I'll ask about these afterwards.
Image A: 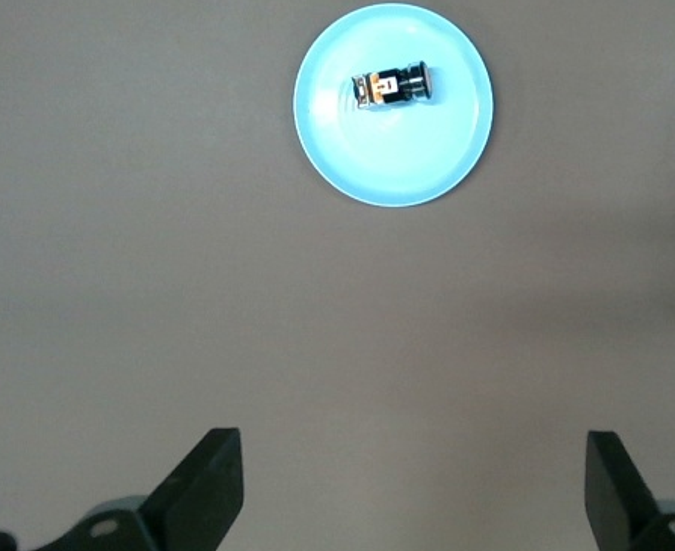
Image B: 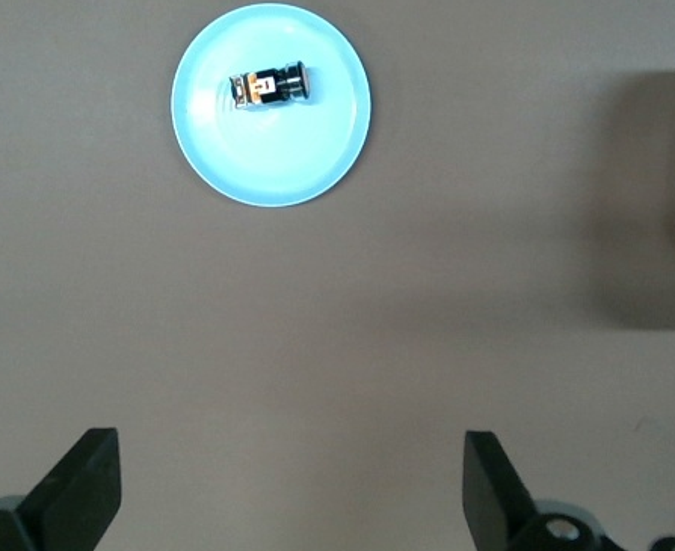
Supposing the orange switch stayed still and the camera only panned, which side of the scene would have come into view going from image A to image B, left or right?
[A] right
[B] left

A

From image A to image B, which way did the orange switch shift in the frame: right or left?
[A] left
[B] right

A

